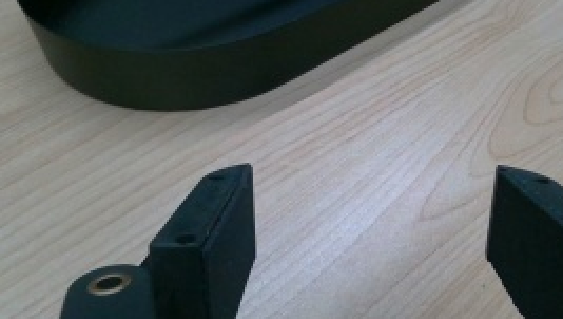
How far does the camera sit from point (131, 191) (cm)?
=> 17.7 centimeters.
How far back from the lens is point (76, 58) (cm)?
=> 19.6 centimeters.
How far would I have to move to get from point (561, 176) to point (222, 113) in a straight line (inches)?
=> 5.6 inches.
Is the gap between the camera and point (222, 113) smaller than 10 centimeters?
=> No.
